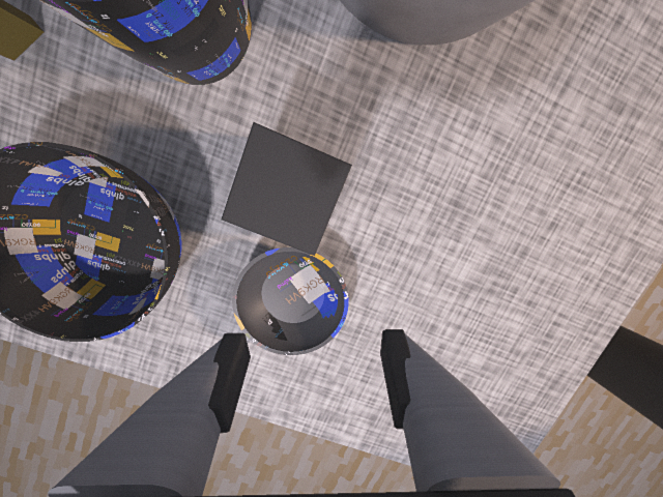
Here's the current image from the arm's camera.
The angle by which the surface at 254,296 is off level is 45 degrees.
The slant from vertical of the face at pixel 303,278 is 90 degrees.
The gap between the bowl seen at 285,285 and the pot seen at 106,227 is 4.2 cm.
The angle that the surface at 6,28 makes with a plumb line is 0 degrees.
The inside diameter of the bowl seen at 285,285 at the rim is 8.6 cm.
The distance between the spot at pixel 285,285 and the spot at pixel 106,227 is 15.3 cm.
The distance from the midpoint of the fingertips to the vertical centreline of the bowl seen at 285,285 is 4.5 cm.
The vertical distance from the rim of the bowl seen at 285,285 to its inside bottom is 2.0 cm.
